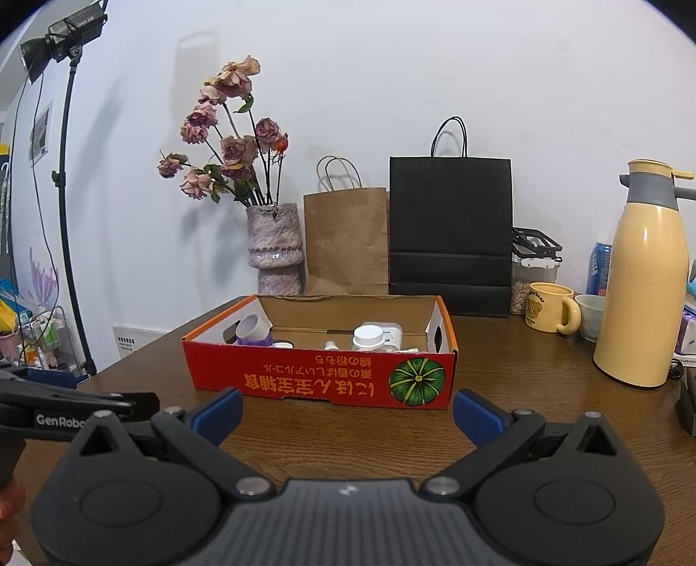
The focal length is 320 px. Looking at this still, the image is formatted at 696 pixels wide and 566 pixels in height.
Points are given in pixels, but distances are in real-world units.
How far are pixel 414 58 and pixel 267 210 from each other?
540 mm

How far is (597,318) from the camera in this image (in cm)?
45.7

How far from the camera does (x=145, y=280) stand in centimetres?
104.3

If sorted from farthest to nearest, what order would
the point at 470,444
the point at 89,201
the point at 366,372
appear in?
the point at 89,201, the point at 366,372, the point at 470,444

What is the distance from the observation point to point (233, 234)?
0.889m

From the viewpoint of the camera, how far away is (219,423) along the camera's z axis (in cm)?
10.2

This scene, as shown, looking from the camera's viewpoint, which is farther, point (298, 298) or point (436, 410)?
point (298, 298)

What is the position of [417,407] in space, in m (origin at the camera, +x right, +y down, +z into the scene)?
(0.076, 0.104, 0.350)

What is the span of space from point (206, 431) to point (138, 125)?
129.7 cm

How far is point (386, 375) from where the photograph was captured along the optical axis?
342mm

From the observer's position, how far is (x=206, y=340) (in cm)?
42.6

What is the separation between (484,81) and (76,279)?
1.853 metres

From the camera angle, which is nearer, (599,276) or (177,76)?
(599,276)

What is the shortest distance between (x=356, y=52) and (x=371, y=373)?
79.8 centimetres

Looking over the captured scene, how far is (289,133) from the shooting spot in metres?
0.753

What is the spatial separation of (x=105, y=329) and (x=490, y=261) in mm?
1576

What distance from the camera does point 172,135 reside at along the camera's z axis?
0.837 meters

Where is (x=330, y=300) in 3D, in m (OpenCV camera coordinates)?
(-0.035, -0.026, 0.576)

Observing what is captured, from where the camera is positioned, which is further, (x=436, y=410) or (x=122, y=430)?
(x=436, y=410)

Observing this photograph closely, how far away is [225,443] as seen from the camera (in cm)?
29.9

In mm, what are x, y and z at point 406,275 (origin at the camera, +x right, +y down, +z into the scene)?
(119, -84, 677)

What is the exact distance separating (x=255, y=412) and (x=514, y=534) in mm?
353

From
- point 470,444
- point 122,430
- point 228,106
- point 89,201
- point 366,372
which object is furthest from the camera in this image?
point 89,201
